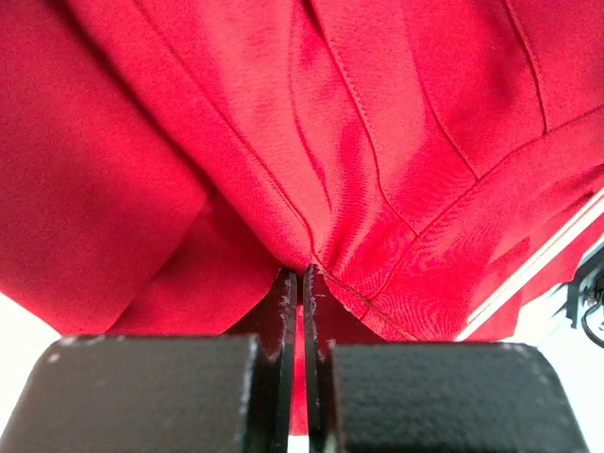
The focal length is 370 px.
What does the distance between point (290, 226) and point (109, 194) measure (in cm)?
6.0

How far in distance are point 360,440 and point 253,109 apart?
0.339 ft

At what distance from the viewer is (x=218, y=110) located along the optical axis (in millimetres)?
110

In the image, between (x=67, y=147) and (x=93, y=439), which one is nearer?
(x=93, y=439)

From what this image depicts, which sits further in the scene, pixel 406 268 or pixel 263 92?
pixel 406 268

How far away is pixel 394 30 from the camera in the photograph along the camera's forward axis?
13.1 cm

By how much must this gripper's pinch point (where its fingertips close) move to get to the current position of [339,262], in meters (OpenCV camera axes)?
(0.018, -0.002, 0.007)

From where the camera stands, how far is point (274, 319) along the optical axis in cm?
8.8

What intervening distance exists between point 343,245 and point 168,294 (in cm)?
7.2

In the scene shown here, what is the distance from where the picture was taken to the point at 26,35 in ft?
0.297

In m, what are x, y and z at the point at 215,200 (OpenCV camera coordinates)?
(-0.030, -0.009, 0.129)

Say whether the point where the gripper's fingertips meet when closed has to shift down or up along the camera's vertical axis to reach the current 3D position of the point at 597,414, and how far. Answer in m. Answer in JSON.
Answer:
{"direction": "down", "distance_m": 0.242}

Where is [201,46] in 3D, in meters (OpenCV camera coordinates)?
(-0.028, -0.050, 0.102)

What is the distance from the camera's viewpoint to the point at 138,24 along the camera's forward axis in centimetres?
9.6

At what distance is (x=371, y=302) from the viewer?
0.172 meters

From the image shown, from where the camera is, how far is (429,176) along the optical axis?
6.39 inches

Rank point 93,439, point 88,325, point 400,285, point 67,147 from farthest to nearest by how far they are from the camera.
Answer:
point 400,285 → point 88,325 → point 67,147 → point 93,439

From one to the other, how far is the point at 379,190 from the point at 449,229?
4.5 centimetres

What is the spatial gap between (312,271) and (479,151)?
0.324 ft

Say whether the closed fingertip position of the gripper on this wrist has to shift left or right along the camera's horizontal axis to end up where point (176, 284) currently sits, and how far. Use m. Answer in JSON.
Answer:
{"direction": "left", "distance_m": 0.045}

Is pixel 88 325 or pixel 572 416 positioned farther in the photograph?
pixel 88 325

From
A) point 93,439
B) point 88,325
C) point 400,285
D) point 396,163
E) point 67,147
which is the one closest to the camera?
point 93,439

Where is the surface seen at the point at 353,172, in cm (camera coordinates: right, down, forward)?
(2.0, -2.2, 14.5)

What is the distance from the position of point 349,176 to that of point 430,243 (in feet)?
0.188

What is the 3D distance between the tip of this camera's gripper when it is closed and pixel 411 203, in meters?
0.059

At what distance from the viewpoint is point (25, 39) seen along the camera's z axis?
0.091 meters

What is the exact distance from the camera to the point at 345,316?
0.296 feet
